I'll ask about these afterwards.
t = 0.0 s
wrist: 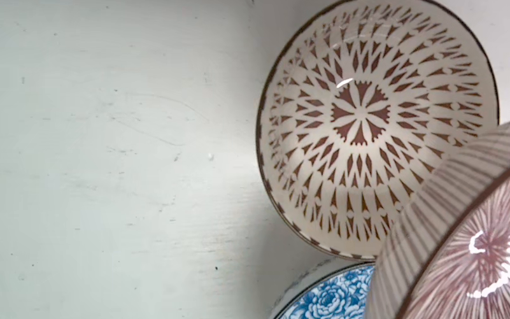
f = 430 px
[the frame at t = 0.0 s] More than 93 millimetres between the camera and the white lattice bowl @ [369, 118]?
Yes.
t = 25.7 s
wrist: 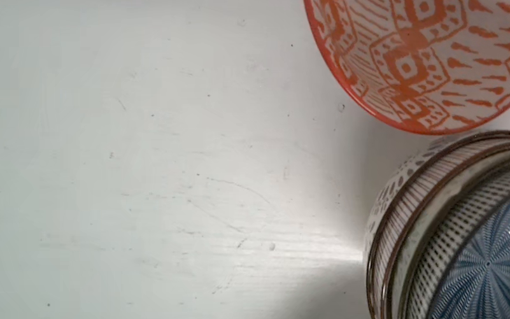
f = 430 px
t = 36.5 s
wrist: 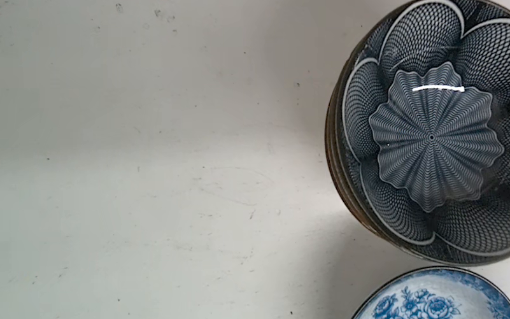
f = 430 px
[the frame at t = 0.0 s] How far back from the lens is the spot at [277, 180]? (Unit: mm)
190 millimetres.
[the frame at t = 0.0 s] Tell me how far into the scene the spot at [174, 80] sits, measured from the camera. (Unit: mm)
229 millimetres.
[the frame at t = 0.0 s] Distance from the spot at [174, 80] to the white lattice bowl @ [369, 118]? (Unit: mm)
99 millimetres.
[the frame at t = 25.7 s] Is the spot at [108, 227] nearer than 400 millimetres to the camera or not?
Yes.
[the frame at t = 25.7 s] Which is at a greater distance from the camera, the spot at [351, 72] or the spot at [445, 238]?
The spot at [351, 72].
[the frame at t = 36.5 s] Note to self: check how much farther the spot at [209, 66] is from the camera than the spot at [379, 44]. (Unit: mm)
101 millimetres.
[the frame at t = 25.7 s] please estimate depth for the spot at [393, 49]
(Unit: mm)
193 millimetres.
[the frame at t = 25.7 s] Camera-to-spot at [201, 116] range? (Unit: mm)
210 millimetres.
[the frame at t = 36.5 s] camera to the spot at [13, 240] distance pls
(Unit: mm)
286 millimetres.
